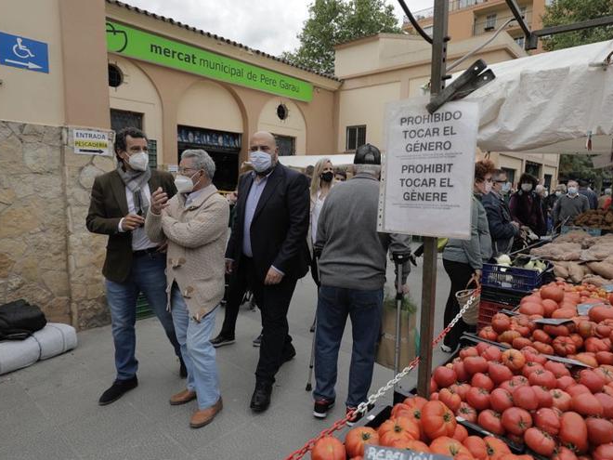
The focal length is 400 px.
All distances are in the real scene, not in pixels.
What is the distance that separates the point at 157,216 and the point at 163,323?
98cm

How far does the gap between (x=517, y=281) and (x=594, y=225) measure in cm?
365

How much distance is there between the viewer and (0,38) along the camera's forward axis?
384 cm

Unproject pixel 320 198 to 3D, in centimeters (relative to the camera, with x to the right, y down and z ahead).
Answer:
(17, -36, 459)

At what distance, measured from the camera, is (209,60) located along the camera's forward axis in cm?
1156

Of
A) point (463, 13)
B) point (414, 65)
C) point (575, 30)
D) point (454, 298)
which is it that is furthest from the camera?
point (463, 13)

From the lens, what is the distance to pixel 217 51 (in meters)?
11.7

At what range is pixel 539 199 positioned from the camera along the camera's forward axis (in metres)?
7.39

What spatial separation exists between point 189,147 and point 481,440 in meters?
11.7

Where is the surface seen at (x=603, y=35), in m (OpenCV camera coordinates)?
(11.97, -7.83, 15.91)

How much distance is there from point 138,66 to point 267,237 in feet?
30.0

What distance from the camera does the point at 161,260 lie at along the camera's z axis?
317cm

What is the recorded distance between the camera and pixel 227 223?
2764 mm

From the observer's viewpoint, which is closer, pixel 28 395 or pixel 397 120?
pixel 397 120

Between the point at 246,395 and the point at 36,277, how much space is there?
266 cm

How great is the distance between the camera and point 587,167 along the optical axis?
29.3 m

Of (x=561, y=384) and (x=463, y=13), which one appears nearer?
(x=561, y=384)

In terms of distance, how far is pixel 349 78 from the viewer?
16525mm

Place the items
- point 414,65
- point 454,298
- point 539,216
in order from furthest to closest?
point 414,65, point 539,216, point 454,298

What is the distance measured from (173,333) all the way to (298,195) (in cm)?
154

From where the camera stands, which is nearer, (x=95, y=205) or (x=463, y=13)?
(x=95, y=205)

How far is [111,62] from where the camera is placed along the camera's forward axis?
9.63 m

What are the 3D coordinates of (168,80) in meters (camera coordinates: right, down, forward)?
(-3.71, -4.02, 10.77)
